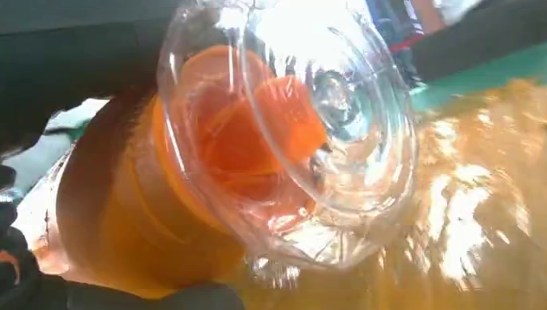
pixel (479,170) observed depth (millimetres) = 237
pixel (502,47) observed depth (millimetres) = 672
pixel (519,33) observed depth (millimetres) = 663
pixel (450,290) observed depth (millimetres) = 148
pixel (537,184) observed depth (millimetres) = 197
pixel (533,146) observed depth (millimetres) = 242
